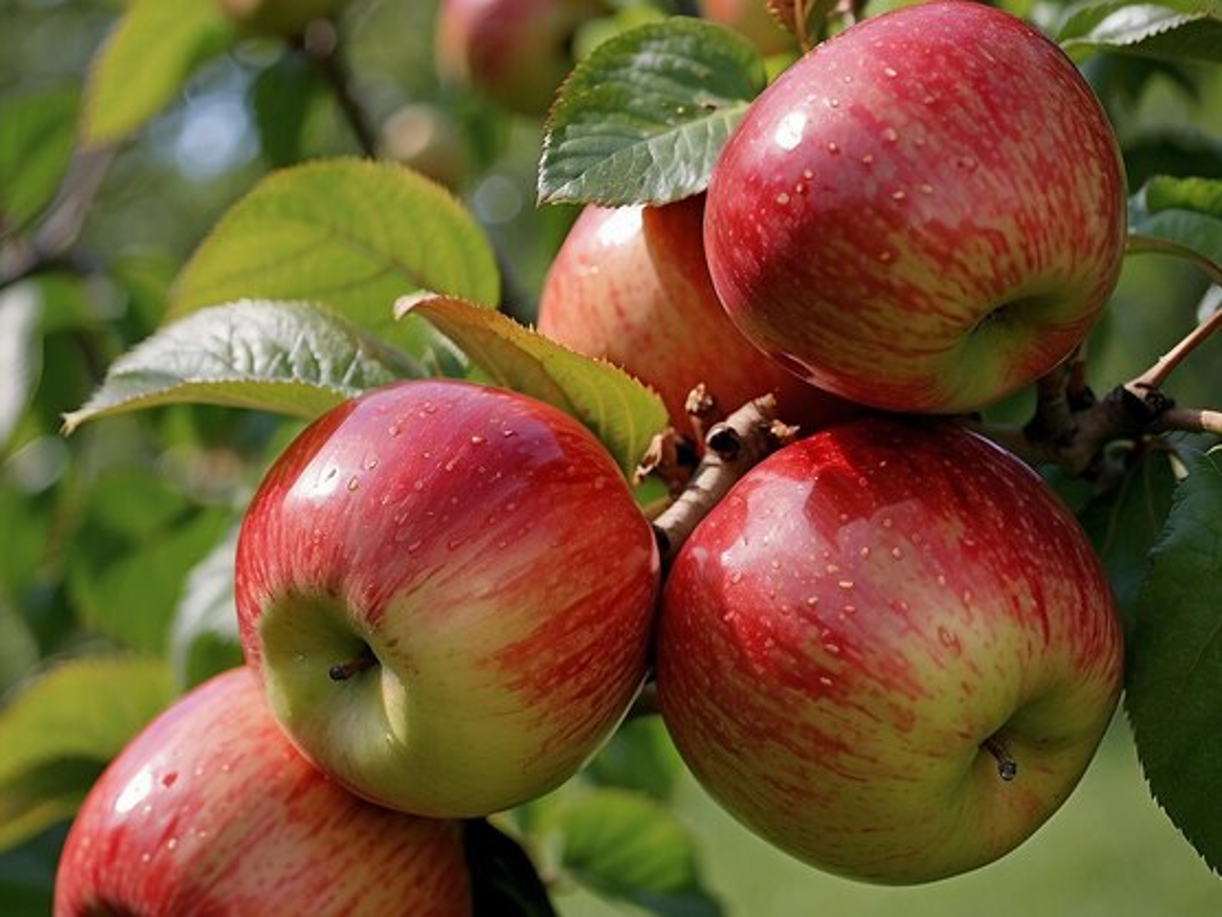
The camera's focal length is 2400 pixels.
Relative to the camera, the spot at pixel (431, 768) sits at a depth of 37.7 centimetres.
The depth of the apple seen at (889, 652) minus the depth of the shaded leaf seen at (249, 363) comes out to -6.0 centimetres.
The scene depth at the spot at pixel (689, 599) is 38.4 centimetres.
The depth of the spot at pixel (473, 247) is 46.7 centimetres.
